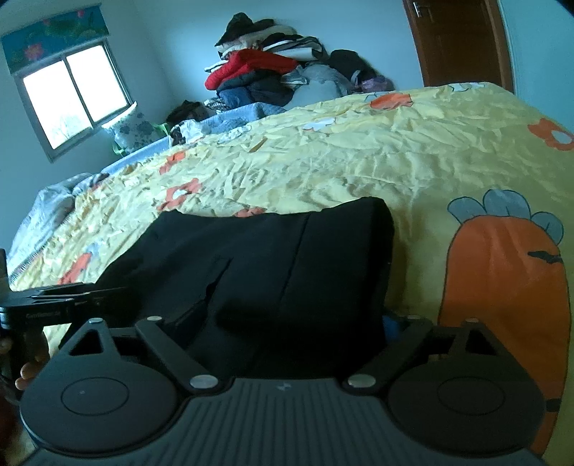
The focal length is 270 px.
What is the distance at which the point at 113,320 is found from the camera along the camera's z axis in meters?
0.175

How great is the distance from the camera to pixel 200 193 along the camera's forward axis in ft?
1.282

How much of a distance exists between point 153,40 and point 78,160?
1.668 meters

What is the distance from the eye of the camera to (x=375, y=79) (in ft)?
5.680

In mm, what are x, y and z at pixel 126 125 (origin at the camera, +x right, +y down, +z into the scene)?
(-1443, -1043, 1960)

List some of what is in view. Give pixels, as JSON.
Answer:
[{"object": "window", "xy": [75, 93]}]

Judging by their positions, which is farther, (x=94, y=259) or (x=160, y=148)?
(x=160, y=148)

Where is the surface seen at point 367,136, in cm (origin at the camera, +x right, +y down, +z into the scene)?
(11.1, -14.4, 33.8)

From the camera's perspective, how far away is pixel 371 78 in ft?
5.737

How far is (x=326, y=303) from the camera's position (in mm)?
121

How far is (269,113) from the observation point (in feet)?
3.193

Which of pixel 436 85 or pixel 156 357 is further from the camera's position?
pixel 436 85

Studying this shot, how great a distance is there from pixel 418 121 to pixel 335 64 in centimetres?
194.1

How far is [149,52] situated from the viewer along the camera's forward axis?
7.352 ft

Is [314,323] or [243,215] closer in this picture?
[314,323]

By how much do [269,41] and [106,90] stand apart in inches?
67.65

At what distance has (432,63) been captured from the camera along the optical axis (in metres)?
1.583

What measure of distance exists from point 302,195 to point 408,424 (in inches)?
9.73
